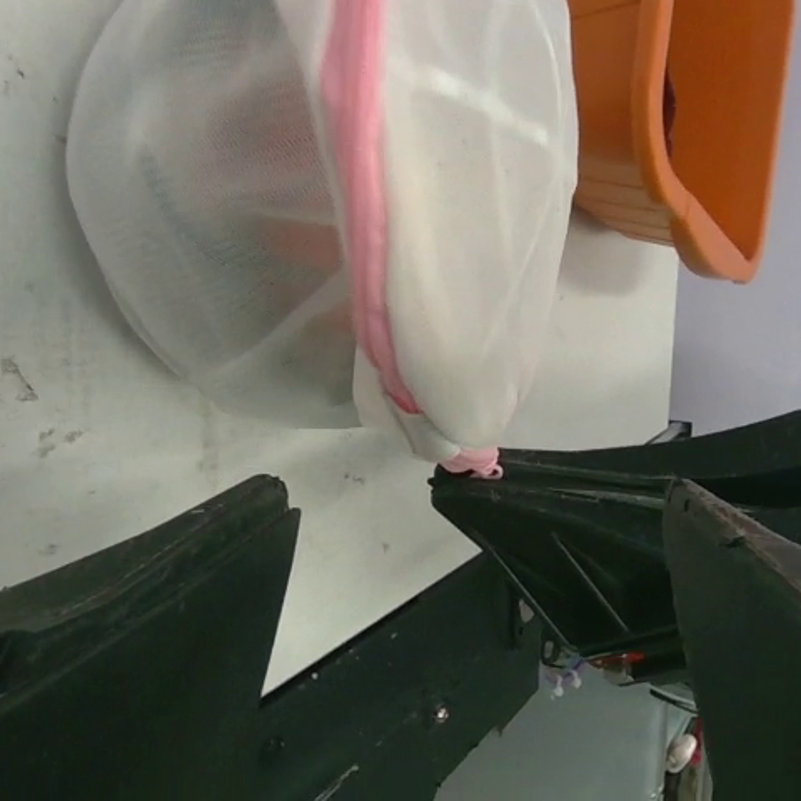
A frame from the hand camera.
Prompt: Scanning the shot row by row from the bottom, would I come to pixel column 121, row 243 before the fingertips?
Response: No.

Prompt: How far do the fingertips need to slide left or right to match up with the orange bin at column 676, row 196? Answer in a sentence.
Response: It's 9.0 cm right.

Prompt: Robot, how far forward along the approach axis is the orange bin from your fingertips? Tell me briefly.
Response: 22.5 cm more.

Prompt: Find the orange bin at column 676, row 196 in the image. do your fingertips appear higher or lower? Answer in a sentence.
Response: The fingertips are lower in the image.

